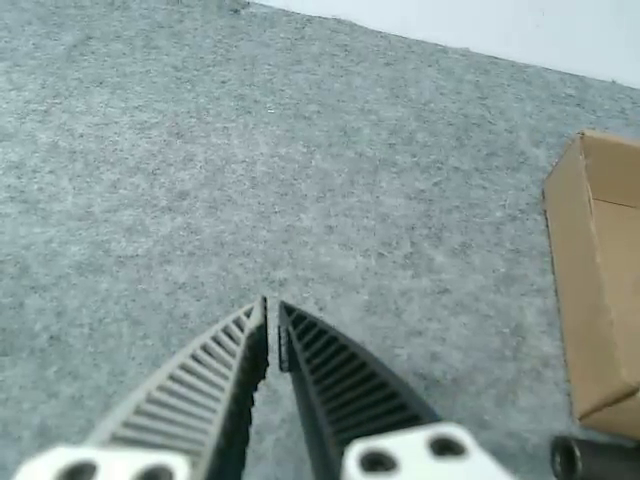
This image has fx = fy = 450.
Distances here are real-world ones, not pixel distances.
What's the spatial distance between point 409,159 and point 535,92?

147mm.

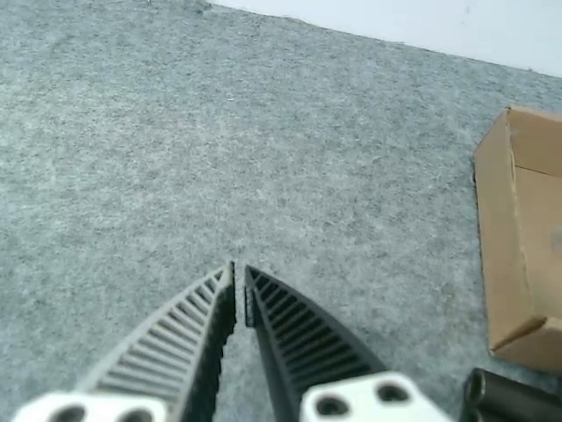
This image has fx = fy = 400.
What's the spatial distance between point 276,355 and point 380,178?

222mm.

